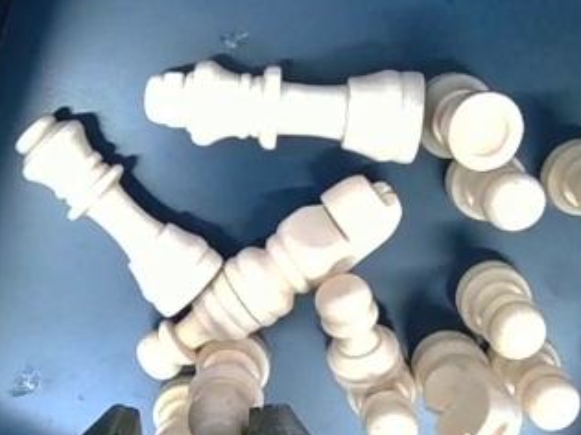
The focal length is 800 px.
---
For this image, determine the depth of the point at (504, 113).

about 5.6 inches

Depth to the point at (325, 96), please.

about 6.3 inches

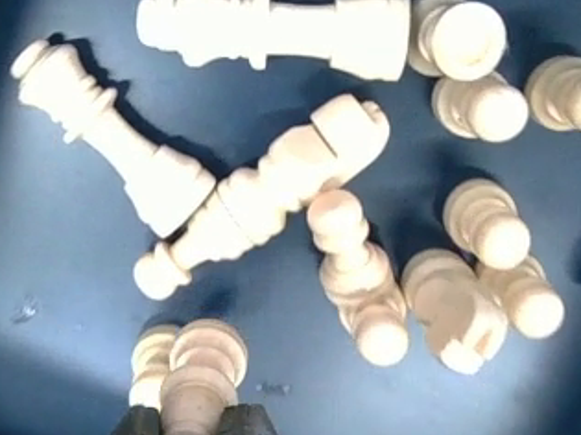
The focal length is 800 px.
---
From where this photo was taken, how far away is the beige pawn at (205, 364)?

about 6.6 inches

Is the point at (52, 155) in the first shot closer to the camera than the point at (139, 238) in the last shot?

yes

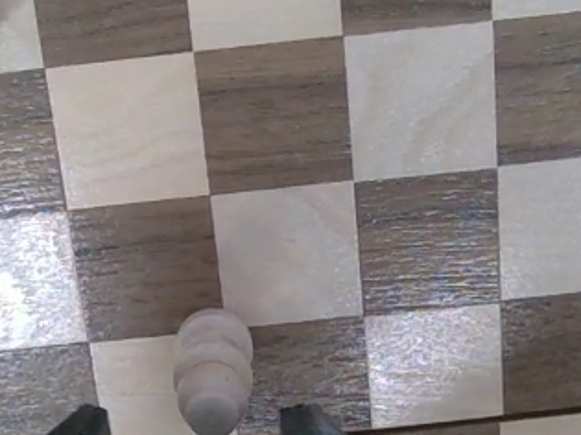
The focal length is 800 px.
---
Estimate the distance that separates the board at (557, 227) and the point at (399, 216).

about 1.4 inches

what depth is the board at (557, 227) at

about 6.9 inches

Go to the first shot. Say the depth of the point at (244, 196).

about 6.9 inches

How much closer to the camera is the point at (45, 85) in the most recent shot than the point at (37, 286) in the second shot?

1.0 inches

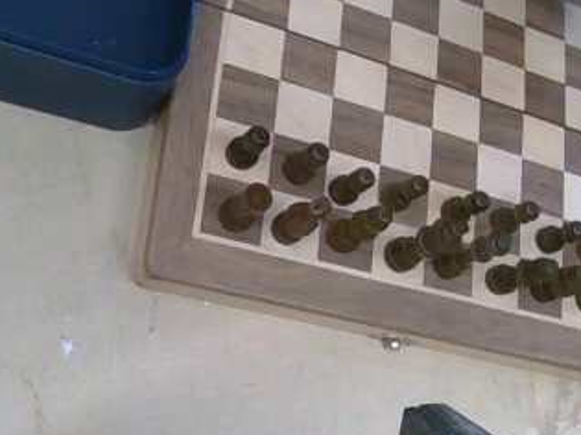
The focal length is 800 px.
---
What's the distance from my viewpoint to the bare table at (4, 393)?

about 13.2 inches

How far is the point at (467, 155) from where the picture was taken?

about 17.8 inches

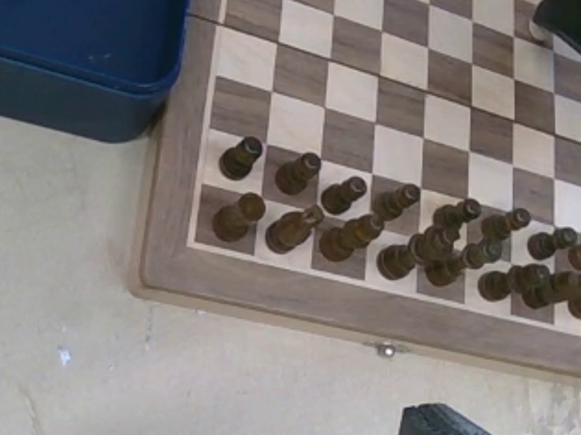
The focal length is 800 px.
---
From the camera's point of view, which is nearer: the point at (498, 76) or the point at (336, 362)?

the point at (336, 362)

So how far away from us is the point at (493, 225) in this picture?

about 17.6 inches

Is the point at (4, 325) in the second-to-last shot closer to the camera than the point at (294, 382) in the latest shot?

yes

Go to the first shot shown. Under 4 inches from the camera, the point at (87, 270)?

no

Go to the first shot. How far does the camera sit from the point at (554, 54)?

about 6.7 inches

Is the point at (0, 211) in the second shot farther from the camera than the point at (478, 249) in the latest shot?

no

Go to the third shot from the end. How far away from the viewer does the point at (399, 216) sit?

about 6.8 inches

